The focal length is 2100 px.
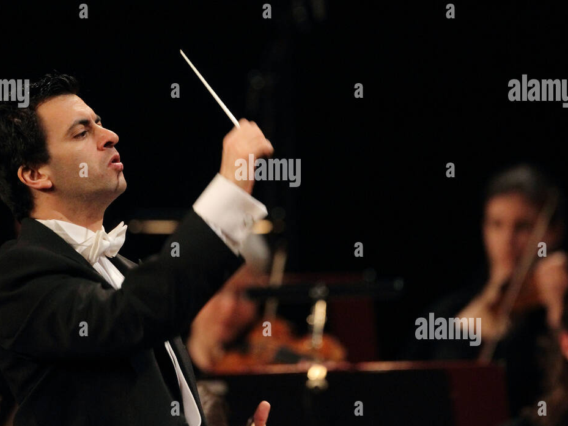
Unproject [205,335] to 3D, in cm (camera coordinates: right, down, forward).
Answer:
(-36, 57, 972)

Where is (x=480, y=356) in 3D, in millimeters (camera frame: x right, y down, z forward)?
(898, 654, 9598)

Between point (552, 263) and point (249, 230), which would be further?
point (552, 263)

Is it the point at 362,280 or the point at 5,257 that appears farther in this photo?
the point at 362,280

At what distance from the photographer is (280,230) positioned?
34.2 feet

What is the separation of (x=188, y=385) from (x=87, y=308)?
61 centimetres

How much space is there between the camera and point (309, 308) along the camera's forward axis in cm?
1152

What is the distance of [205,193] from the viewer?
3.56m

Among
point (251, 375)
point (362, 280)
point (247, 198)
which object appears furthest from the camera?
point (362, 280)

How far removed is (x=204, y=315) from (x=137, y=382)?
6.12 m

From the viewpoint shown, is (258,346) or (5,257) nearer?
(5,257)

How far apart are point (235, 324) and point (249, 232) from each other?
258 inches

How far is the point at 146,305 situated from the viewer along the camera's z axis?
3429 mm

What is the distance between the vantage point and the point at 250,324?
10534 mm

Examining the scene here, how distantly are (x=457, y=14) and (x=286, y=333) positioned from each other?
6.88ft

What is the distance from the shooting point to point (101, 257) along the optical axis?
4119 millimetres

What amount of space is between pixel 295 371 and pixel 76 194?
8.91 ft

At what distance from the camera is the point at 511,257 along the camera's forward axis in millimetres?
10159

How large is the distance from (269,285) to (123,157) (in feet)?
2.78

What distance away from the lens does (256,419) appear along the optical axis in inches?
168

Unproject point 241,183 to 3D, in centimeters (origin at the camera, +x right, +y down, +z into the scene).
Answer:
(-7, -5, 355)

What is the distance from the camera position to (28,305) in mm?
3623

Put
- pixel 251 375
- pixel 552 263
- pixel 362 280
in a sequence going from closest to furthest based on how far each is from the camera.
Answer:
pixel 251 375 < pixel 362 280 < pixel 552 263
